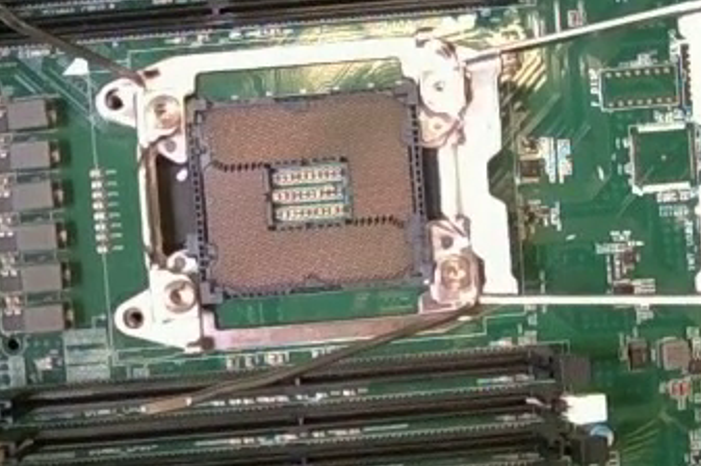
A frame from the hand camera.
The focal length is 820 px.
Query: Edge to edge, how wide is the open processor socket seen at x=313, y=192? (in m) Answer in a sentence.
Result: The physical width of the open processor socket seen at x=313, y=192 comes out to 0.086 m.
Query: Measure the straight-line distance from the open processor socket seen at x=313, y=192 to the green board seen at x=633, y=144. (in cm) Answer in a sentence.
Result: Taking depth into account, the open processor socket seen at x=313, y=192 and the green board seen at x=633, y=144 are 8.4 cm apart.
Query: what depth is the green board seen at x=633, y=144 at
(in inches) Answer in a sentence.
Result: The estimated depth of the green board seen at x=633, y=144 from the camera is 8.3 in.
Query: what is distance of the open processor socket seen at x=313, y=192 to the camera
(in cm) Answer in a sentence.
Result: The estimated depth of the open processor socket seen at x=313, y=192 from the camera is 21.2 cm.
